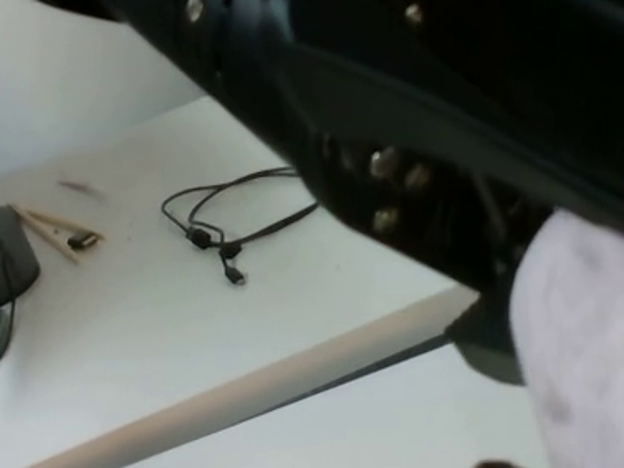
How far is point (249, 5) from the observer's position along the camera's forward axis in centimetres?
18.3

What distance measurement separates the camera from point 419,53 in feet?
0.482

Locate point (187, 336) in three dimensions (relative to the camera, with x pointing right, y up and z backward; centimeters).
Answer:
(-9.6, -8.0, -76.8)

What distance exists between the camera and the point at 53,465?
684 millimetres

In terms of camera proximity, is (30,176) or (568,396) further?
(30,176)

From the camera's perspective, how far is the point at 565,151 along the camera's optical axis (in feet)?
0.448

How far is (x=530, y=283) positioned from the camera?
0.156 metres

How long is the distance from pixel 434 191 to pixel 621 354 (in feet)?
0.223

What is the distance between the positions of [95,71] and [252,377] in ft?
2.825

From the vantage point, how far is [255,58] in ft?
0.614

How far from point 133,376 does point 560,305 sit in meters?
0.623

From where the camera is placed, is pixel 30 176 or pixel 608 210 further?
pixel 30 176

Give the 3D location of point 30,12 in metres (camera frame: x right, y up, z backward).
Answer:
(-0.395, 0.311, -1.409)

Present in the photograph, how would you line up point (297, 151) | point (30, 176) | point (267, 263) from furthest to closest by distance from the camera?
point (30, 176) > point (267, 263) > point (297, 151)

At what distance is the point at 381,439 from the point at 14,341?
0.385 meters

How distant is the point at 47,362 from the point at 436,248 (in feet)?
2.101

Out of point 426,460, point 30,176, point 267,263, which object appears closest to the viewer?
point 426,460

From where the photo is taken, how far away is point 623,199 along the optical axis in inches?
5.22

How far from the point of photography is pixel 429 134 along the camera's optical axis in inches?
5.95

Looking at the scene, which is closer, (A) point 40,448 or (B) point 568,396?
(B) point 568,396

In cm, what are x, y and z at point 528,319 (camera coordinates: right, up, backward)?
(3.3, -1.3, -15.4)

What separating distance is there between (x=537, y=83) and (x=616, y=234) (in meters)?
0.026

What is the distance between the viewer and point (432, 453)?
0.560 meters
